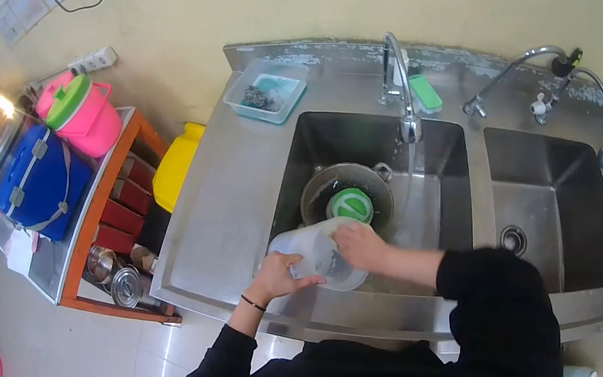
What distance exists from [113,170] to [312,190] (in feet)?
2.36

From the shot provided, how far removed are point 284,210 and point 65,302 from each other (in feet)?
2.80

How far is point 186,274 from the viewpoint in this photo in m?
0.61

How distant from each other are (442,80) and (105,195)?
117.8 cm

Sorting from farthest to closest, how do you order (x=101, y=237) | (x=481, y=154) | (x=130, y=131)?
1. (x=101, y=237)
2. (x=130, y=131)
3. (x=481, y=154)

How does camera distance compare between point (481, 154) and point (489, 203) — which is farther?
point (481, 154)

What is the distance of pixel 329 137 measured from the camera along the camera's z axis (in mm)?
918

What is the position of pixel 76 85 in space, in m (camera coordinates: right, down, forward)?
(-0.747, -0.326, 0.688)

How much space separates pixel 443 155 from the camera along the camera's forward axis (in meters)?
0.84

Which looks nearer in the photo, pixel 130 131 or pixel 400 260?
pixel 400 260

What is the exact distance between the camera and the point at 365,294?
55.2 centimetres

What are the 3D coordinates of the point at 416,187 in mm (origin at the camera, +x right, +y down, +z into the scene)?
(389, -2, 924)

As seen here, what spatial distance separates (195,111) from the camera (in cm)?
120.6

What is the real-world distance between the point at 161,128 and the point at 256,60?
0.80 metres

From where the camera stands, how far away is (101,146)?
81.2 cm

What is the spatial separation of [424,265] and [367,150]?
53.6cm

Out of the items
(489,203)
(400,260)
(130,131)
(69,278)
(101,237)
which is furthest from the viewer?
(101,237)

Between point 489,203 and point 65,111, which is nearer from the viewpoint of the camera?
point 489,203

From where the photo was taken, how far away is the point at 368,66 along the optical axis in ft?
2.50

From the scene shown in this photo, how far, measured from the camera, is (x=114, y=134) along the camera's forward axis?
2.886 feet

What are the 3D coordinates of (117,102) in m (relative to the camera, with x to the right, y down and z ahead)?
(-0.941, -0.422, 1.207)

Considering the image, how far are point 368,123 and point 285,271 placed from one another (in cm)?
58.0

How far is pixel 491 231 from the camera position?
547 millimetres
